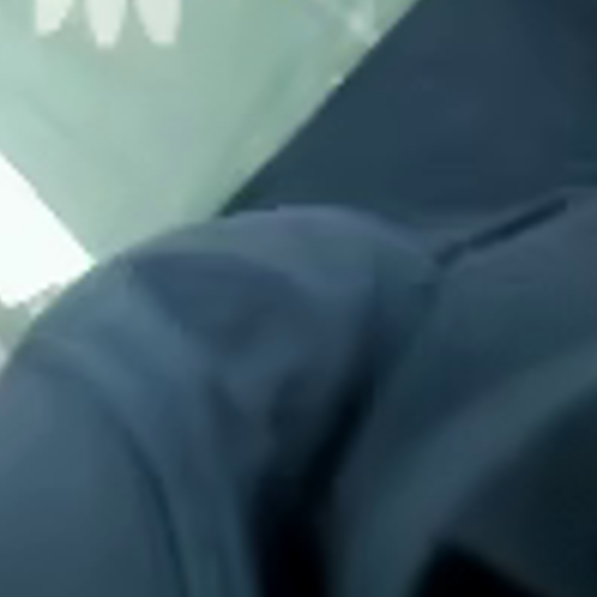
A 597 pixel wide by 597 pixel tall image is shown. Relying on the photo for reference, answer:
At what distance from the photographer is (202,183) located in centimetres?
35.2

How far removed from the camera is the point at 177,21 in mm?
350

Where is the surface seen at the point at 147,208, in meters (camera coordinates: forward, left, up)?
(0.362, 0.040, 0.024)

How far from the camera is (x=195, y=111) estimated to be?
351 millimetres

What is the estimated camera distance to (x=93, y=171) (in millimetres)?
369

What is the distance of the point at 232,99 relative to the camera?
1.132 ft

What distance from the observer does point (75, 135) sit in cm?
37.1

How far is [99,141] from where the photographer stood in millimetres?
366

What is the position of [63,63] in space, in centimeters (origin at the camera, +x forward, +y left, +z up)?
(37.2, 6.4, 6.4)

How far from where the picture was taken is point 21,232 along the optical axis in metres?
0.386

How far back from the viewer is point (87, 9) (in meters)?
0.366

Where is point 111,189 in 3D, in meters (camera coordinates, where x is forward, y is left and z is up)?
(0.367, 0.050, 0.029)
